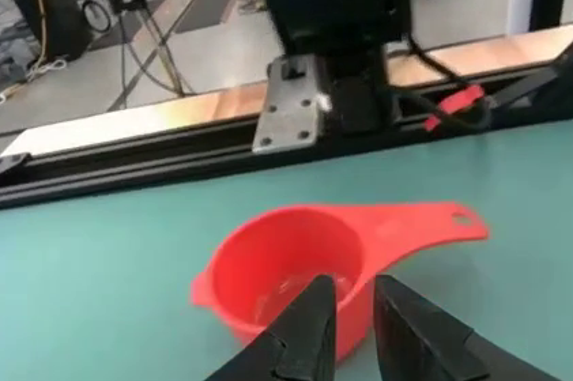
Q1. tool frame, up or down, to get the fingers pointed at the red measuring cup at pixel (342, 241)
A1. Down

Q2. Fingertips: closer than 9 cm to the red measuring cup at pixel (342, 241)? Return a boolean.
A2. False

